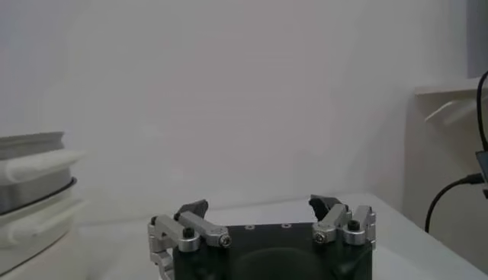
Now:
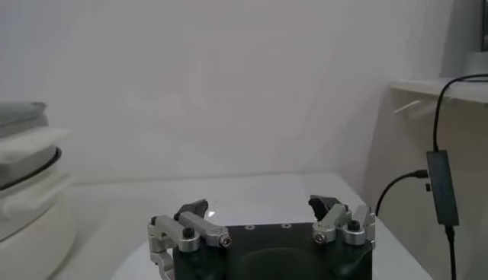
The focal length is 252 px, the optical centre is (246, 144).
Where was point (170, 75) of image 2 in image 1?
[186, 103]
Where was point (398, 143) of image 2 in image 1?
[434, 154]
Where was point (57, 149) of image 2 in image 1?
[73, 178]
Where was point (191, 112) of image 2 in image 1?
[208, 138]
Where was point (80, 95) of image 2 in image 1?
[99, 130]
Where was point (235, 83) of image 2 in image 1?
[252, 105]
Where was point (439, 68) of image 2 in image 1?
[465, 72]
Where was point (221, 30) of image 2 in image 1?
[234, 54]
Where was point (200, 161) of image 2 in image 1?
[220, 190]
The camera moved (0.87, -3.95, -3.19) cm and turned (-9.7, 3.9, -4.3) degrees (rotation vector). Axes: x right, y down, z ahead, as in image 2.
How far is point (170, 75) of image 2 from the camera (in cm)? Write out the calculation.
In image 1: (186, 103)
Lens distortion: small
With the camera's turn undone = (186, 103) rotated by (9.7, -3.9, 4.3) degrees = (169, 51)
Parallax in y = 51 - 75 = -24 px
Pixels from centre = 51 - 144 = -93 px
Depth = (focal length * move down - pixels from centre * move ahead) / parallax = (252 * (-3.95) - (-93) * (-3.19)) / (-24) = (-995.4 - 296.67) / (-24) = -1292.07 / (-24) = 53.8 cm
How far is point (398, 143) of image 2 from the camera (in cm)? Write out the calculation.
In image 1: (434, 154)
Lens distortion: small
With the camera's turn undone = (434, 154) rotated by (9.7, -3.9, 4.3) degrees = (409, 125)
Parallax in y = 125 - 143 = -18 px
Pixels from centre = 125 - 144 = -19 px
Depth = (focal length * move down - pixels from centre * move ahead) / parallax = (252 * (-3.95) - (-19) * (-3.19)) / (-18) = (-995.4 - 60.61) / (-18) = -1056.01 / (-18) = 58.7 cm
